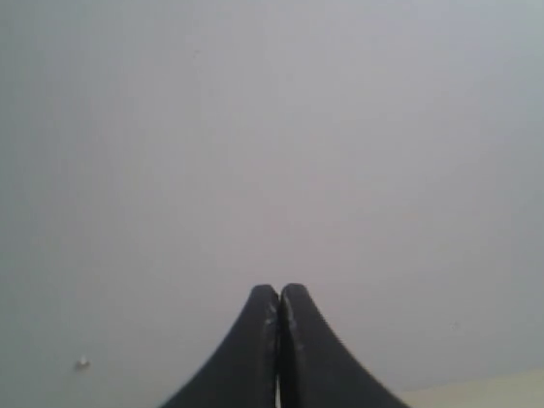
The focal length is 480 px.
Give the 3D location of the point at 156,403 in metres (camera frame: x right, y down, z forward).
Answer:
(-0.172, 0.298, 0.734)

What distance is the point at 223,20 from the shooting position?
618mm

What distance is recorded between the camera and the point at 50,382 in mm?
755

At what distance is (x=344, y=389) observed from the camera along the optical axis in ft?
0.246

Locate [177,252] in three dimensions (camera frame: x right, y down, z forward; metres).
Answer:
(-0.134, 0.069, 0.684)

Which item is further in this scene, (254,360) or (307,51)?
(307,51)

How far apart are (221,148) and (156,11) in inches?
7.83

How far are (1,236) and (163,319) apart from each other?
0.268 meters

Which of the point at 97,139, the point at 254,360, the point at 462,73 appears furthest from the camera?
the point at 97,139

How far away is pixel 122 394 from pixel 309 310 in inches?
28.64

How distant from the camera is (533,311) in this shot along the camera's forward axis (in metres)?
0.623

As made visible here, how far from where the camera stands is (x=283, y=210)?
648mm

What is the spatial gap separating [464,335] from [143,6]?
1.992 feet

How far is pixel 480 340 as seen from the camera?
0.638m

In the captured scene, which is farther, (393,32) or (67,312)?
(67,312)

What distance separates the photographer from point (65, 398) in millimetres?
756

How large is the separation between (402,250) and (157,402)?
1.404ft

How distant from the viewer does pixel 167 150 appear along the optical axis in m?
0.657

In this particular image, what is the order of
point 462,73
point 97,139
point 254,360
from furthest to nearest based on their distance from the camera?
point 97,139
point 462,73
point 254,360

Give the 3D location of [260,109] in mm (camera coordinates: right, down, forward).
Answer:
(-15, -125, 629)

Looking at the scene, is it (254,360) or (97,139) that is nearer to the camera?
(254,360)

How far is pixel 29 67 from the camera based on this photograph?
26.23 inches

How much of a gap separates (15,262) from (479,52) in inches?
27.77
